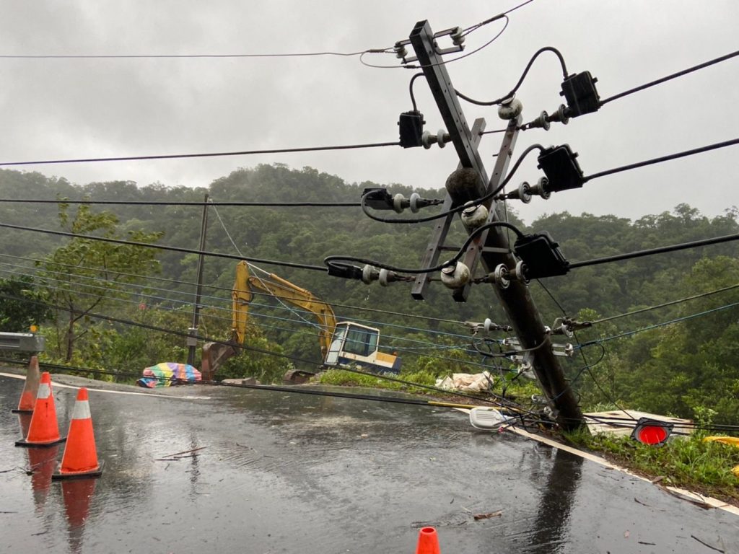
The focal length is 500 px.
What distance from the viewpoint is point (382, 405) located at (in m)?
9.97

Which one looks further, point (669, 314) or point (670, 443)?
point (669, 314)

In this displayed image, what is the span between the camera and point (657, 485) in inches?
215

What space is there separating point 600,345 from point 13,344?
1171 cm

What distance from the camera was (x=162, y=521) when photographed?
12.5ft

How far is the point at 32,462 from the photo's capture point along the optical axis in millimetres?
5125

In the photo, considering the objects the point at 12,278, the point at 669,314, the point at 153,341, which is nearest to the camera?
the point at 12,278

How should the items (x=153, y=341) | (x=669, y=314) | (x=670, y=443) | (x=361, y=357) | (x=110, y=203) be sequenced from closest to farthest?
(x=110, y=203) < (x=670, y=443) < (x=361, y=357) < (x=153, y=341) < (x=669, y=314)

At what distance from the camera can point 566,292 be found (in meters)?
46.1

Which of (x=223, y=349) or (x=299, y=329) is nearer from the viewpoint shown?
(x=223, y=349)

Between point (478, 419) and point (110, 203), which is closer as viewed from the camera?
point (110, 203)

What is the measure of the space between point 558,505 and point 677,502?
132cm

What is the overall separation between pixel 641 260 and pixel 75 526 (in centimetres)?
5392

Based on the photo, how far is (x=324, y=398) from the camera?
34.4 ft

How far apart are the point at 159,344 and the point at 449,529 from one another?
28.3 m

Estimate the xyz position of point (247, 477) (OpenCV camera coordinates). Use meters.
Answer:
(-1.20, 1.97, 4.90)

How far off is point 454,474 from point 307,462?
1.60m

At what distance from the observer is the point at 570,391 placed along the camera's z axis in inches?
258

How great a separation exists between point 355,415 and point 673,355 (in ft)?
95.5

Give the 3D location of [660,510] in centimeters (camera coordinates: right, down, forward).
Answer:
(272, 218, 467)

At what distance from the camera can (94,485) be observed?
4.53 meters

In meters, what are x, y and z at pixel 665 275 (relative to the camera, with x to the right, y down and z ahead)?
(25.79, -0.09, 43.69)

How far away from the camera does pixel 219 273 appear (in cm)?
4819
